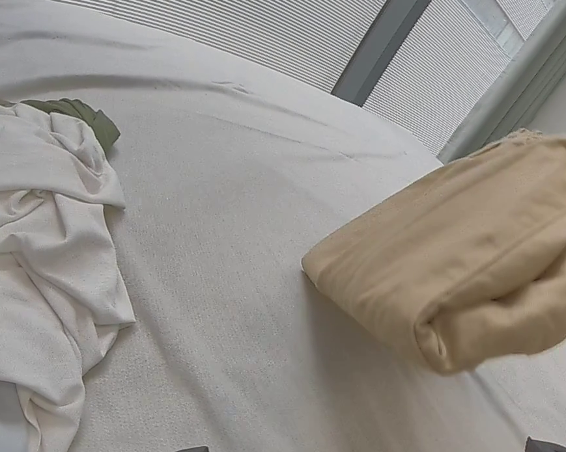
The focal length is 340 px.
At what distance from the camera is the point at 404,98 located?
1.522 metres

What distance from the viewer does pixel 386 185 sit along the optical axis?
26.73 inches

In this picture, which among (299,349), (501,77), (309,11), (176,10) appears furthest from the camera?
(501,77)

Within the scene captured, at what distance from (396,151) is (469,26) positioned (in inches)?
35.97

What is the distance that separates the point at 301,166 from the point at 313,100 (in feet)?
1.916

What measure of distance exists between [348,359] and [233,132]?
0.393 metres

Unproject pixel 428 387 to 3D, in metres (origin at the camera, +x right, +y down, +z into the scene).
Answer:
(0.135, 0.153, 0.275)

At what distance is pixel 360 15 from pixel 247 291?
4.684ft

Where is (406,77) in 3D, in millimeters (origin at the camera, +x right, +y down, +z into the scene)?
(536, -707, 1445)

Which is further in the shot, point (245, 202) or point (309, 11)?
point (309, 11)

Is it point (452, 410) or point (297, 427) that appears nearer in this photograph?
point (297, 427)

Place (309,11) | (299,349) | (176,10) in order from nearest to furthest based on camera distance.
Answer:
1. (299,349)
2. (176,10)
3. (309,11)

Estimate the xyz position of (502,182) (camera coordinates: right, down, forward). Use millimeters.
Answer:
(112, -27, 152)

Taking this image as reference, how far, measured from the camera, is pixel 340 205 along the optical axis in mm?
502

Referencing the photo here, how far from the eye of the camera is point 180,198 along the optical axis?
1.140 ft

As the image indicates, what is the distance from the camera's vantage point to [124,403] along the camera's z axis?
0.573 feet

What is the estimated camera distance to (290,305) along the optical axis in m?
0.294

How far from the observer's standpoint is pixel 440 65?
4.713 feet

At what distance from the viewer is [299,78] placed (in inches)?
54.98

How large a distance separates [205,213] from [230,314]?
0.123 m

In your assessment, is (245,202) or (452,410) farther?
(245,202)

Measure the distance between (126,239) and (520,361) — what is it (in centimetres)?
50.4

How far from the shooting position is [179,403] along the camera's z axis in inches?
7.42
